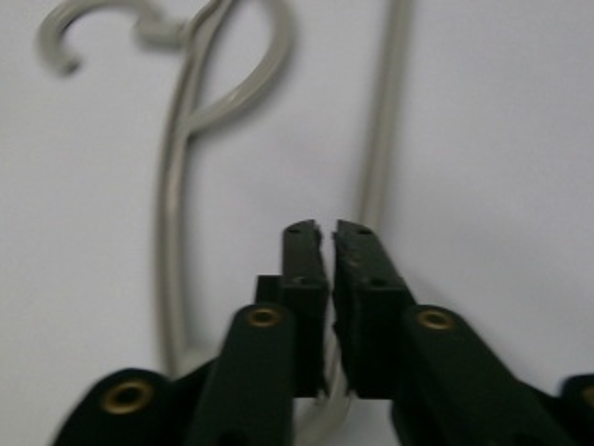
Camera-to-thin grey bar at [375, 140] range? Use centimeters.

The thin grey bar at [375, 140] sits about 19.2 cm away.

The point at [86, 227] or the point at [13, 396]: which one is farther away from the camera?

The point at [86, 227], it's more distant.

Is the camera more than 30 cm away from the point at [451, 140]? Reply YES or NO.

NO

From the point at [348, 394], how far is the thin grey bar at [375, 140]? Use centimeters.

Looks like 11.5 cm.

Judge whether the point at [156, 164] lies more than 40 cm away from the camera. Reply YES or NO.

NO

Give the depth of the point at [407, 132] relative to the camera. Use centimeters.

Its depth is about 19.4 cm.

